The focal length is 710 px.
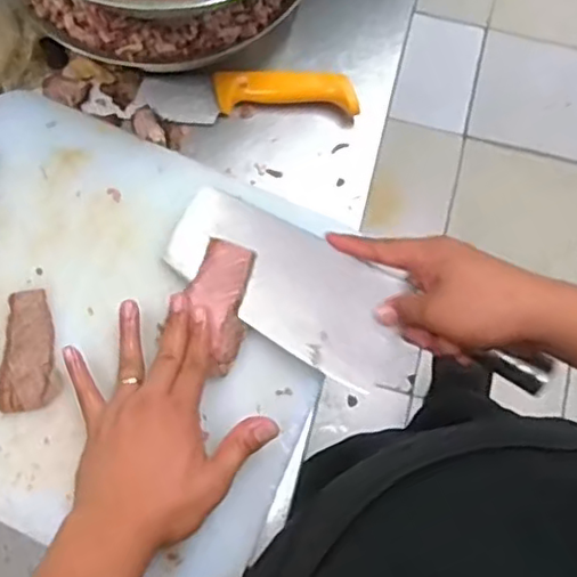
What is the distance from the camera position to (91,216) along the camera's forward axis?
64.1cm

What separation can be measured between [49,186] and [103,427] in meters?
0.23

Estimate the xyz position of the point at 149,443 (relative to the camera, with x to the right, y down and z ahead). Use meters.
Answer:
(-0.103, 0.114, 0.530)

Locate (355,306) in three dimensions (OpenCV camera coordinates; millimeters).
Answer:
(54, 14, 590)

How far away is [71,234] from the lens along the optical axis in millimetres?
637

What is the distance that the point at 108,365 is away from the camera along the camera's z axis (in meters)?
0.60

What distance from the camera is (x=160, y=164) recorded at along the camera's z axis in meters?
0.65

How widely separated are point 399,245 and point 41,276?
0.31 metres

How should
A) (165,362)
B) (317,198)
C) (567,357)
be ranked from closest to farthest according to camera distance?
(567,357) < (165,362) < (317,198)

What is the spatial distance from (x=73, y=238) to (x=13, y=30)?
206 millimetres

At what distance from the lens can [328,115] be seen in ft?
2.29

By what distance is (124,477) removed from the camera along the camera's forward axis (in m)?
0.51

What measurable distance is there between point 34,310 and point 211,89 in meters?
0.27

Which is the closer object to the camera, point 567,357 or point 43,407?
point 567,357

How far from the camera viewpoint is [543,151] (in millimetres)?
1707

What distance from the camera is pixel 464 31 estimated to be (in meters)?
1.74

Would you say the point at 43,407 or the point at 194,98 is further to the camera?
the point at 194,98

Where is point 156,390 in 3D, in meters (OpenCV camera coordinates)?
(-0.102, 0.079, 0.553)

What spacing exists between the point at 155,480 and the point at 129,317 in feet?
0.46

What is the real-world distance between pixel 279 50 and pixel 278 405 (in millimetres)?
364

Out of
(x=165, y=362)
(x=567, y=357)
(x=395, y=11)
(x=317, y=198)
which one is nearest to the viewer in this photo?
(x=567, y=357)

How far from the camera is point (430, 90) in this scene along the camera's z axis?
1837 millimetres

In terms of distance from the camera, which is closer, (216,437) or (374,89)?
(216,437)
